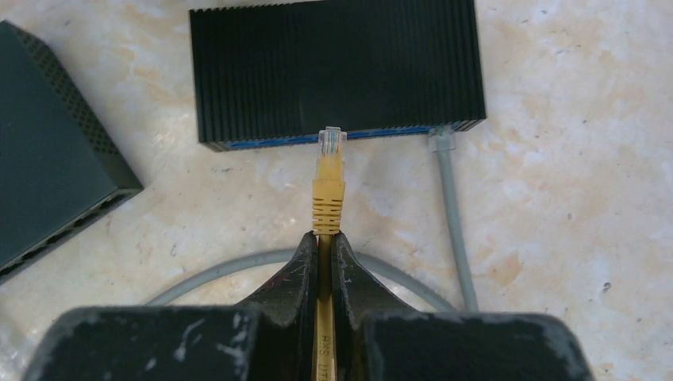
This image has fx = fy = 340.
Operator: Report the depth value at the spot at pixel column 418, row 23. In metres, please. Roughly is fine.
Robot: 0.17
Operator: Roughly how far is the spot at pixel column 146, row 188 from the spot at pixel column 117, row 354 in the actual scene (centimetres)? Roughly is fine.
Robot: 18
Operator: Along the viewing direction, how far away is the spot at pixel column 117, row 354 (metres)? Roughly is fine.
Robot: 0.03
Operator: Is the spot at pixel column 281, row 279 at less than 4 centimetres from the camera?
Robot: no
